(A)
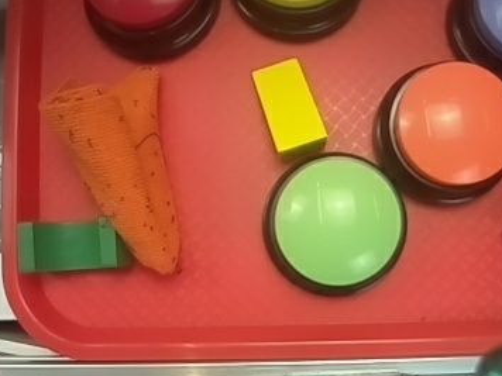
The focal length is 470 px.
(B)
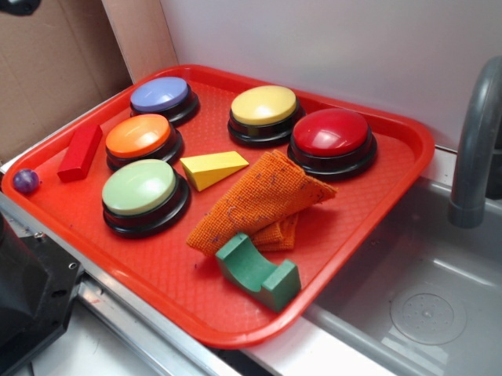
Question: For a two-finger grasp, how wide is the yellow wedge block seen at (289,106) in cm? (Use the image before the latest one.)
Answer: Around 3.1 cm.

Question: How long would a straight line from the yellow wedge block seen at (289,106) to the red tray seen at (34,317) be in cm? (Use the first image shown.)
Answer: Around 20.1 cm.

